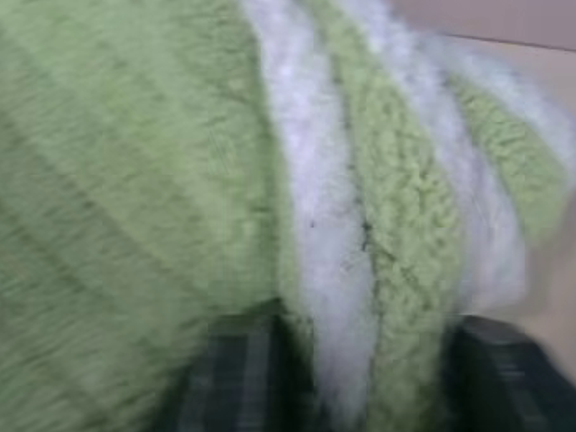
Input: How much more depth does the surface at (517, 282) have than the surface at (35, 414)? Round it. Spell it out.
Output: One inch.
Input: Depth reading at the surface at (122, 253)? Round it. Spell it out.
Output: Four inches.
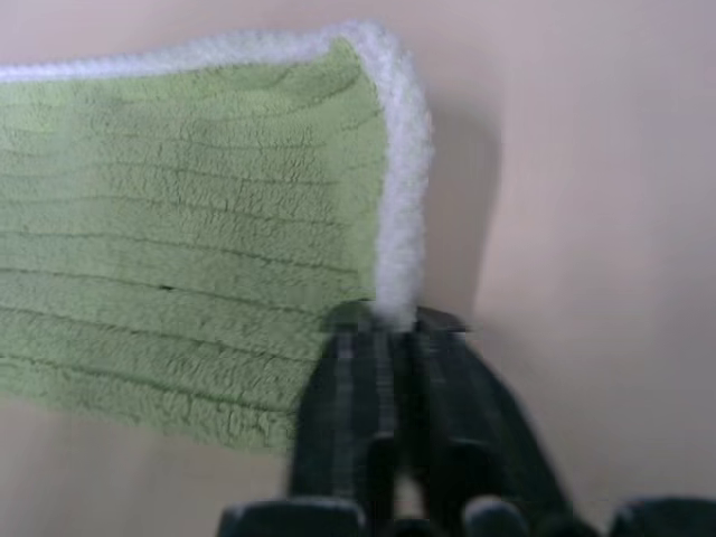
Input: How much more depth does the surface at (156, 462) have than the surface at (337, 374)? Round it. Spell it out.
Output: One inch.
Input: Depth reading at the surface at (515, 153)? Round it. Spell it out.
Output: Five inches.
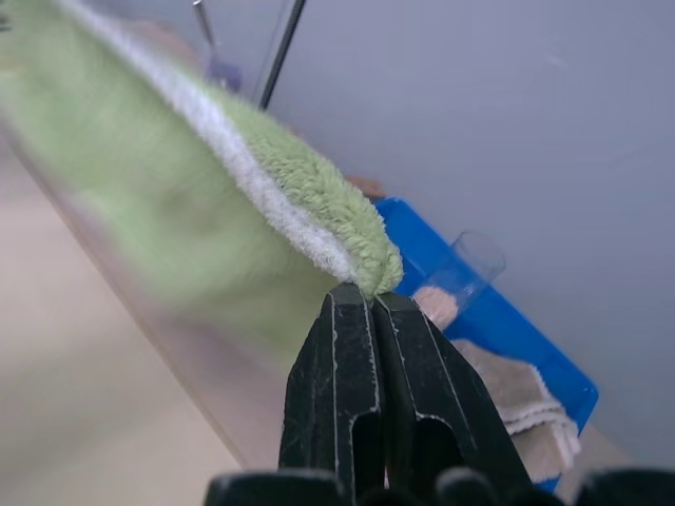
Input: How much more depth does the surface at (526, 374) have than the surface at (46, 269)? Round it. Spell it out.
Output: Four inches.
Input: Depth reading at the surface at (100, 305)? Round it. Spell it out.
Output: Fourteen inches.
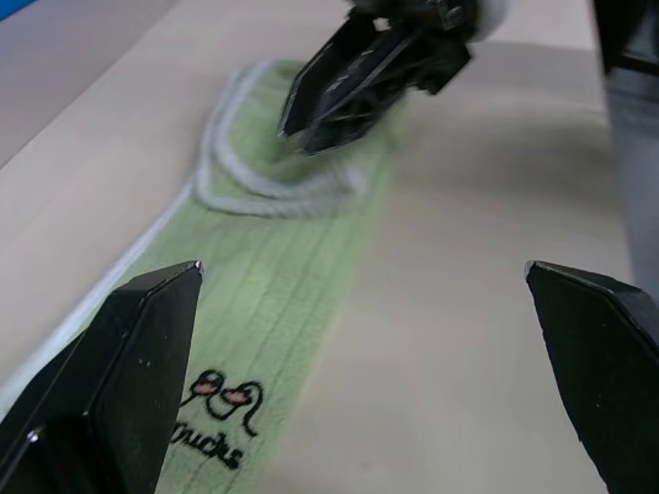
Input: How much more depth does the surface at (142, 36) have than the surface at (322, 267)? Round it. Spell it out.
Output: Seven inches.
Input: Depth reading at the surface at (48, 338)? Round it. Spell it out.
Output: Nine inches.
